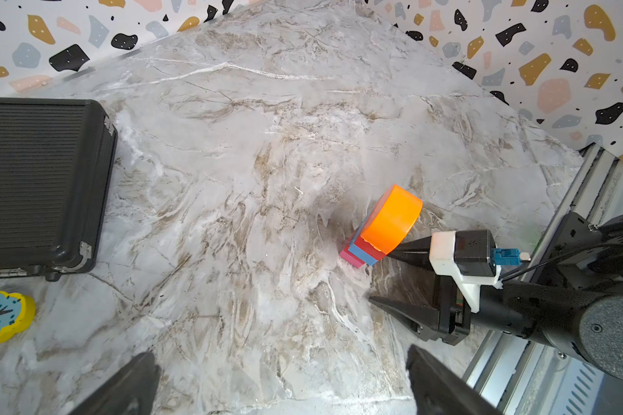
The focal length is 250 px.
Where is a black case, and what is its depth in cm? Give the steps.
Location: (19, 157)
Opposite edges: (20, 98), (20, 276)
Size in the image = 276 - 98 = 178 px
True size ≈ 20.7 cm
Distance = focal length · true size / size in the image = 250 · 20.7 / 178 = 29.1 cm
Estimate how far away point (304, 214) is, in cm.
37.6
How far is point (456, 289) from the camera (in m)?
0.277
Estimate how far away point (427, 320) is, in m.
0.276
